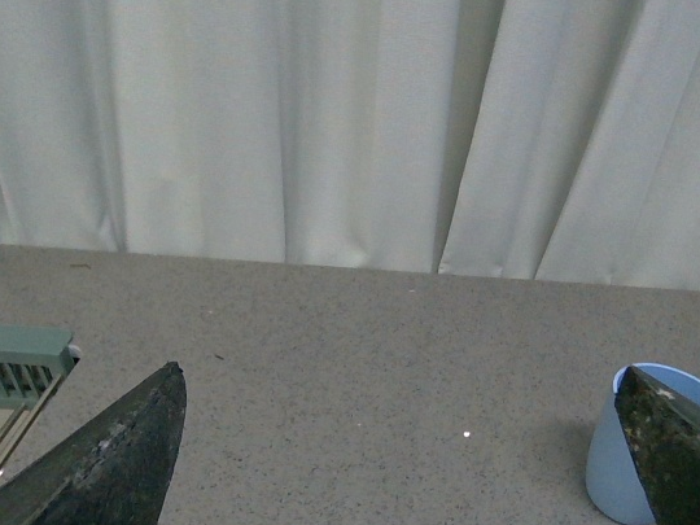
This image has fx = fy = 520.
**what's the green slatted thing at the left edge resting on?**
It's resting on the speckled grey surface.

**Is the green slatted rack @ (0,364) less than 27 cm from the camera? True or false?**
False

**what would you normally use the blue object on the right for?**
It looks like a cup, normally used for holding drinks.

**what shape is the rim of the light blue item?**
round

